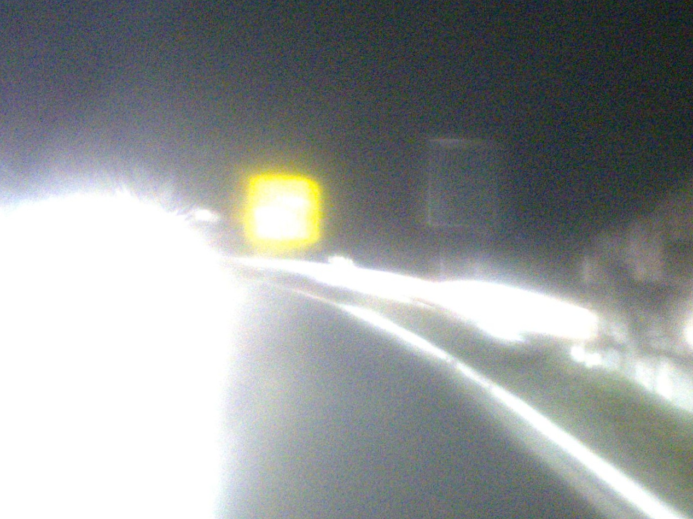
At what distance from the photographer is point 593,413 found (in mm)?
15548

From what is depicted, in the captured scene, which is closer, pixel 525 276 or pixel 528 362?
pixel 528 362

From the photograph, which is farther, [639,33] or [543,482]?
[639,33]

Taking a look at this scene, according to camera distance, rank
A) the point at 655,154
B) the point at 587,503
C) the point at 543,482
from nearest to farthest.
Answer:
the point at 587,503 → the point at 543,482 → the point at 655,154

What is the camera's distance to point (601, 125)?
3848 centimetres

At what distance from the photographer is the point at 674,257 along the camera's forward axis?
15.6 metres

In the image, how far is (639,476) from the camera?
1215cm

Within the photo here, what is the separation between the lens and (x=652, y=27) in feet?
125

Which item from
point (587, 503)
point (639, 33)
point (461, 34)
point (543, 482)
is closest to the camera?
point (587, 503)

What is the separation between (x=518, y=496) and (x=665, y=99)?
2500 cm

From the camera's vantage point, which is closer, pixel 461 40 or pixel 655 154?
pixel 655 154

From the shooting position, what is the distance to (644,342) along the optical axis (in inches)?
668

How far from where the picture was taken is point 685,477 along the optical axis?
11.3 m

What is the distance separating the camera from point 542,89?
4422 cm

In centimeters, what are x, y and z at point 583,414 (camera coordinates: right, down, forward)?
(195, 127, 1543)

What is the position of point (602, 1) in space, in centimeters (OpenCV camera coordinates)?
(508, -508, 3718)

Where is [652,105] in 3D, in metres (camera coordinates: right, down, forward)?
(5.87, -2.92, 35.82)

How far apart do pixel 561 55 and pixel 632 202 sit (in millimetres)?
14990

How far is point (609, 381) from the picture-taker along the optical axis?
57.5 feet

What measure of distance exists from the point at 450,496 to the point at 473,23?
4841 centimetres

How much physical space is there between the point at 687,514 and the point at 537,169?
32757 mm

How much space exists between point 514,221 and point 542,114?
343 inches

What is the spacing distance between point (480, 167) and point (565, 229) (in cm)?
336
